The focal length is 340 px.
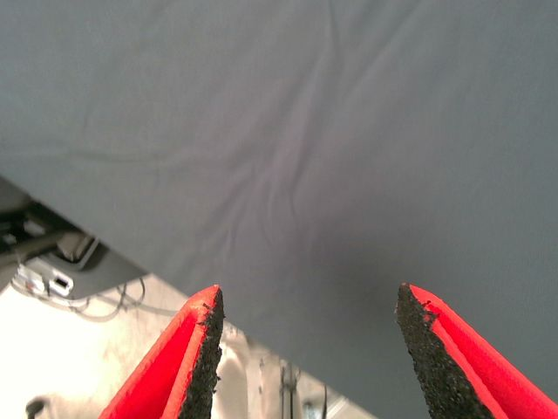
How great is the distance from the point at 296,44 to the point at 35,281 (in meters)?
1.065

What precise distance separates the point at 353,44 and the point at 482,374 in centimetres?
26.4

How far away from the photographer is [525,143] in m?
0.293

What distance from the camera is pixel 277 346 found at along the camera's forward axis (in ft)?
1.182

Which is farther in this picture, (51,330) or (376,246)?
(51,330)

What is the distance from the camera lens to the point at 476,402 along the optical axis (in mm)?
62

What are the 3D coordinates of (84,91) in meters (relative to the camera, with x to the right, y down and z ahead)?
(-0.166, -0.104, 0.279)

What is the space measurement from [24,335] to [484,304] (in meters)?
1.750

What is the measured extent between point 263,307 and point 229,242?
0.079 m

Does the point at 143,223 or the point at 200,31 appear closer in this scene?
the point at 200,31

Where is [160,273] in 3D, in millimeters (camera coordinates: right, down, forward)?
(-121, 58, 335)

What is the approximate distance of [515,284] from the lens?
0.336 metres

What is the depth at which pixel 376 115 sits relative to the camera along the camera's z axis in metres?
0.286

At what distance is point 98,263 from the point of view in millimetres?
941

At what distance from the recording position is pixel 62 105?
28.2 cm

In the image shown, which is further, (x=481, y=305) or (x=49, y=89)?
(x=481, y=305)

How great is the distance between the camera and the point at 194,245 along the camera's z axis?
1.064ft

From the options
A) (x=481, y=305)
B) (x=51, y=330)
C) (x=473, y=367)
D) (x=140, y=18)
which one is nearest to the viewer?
(x=473, y=367)

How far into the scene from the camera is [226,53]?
0.270m

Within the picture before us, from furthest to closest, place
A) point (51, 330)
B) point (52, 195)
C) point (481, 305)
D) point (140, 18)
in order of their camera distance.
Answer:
point (51, 330), point (481, 305), point (52, 195), point (140, 18)

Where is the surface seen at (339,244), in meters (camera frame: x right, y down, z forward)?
(0.055, 0.028, 0.324)

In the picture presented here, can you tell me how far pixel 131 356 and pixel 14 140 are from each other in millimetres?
1417
